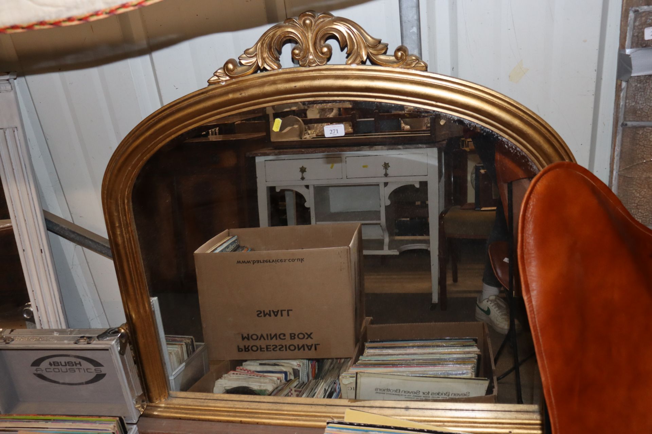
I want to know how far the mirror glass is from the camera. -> approximately 148 cm
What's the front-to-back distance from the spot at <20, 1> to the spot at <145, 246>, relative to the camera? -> approximately 60 cm
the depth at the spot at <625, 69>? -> approximately 135 cm
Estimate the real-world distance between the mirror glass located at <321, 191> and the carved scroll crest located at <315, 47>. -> approximately 34 cm
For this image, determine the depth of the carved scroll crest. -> approximately 134 cm
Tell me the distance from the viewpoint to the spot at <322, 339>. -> approximately 155 cm
